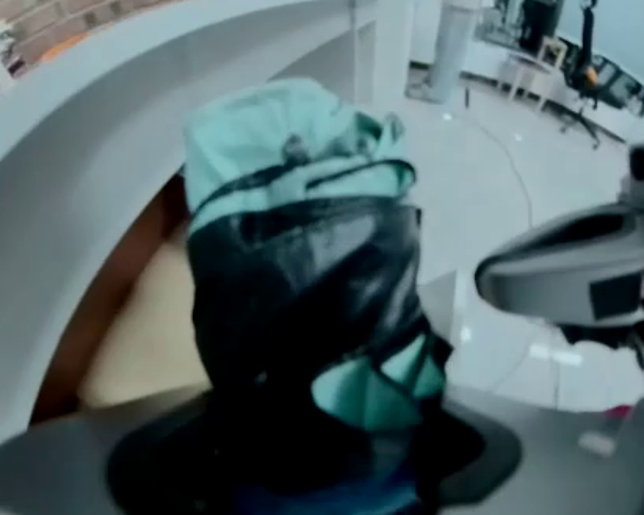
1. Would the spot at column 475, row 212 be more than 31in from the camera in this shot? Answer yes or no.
Yes
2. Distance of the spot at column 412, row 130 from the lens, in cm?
Approximately 130.2cm.
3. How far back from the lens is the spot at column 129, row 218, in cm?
11.4cm.
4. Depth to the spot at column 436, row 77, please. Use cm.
The spot at column 436, row 77 sits about 140.8cm away.
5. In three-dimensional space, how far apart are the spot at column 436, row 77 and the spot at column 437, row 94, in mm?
It comes to 131mm.
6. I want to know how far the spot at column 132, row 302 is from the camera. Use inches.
That's 8.3in.
